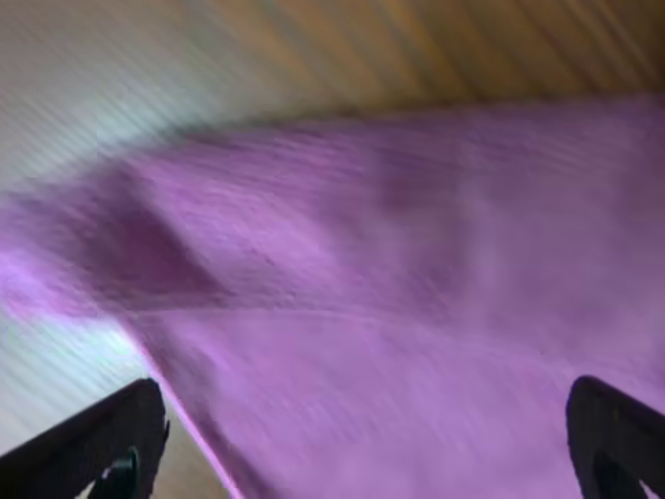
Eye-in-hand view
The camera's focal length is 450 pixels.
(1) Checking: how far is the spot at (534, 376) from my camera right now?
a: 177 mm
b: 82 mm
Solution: a
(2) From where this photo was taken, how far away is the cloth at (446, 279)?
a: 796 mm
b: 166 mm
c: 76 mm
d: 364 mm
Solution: b
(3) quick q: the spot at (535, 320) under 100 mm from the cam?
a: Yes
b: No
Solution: b
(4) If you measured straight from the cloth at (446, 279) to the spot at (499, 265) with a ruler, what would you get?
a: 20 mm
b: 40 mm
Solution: a
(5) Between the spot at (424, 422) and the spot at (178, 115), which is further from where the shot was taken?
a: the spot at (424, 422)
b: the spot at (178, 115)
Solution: a
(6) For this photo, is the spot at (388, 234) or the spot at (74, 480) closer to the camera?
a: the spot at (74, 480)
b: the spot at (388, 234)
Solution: a
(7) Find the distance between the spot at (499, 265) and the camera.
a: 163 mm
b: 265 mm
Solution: a
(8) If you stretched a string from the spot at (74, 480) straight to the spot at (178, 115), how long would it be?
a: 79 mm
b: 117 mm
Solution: b
